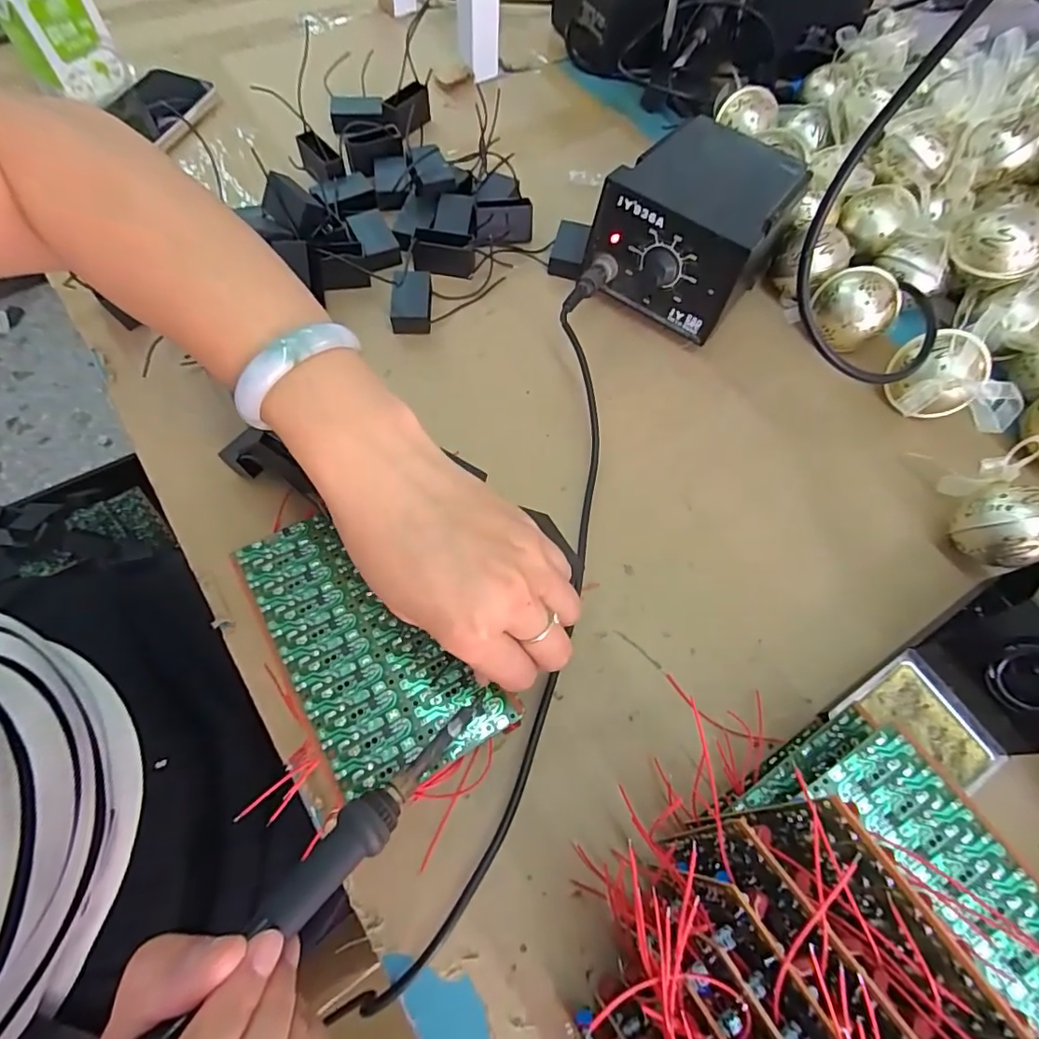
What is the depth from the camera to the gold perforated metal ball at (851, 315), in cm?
41.0
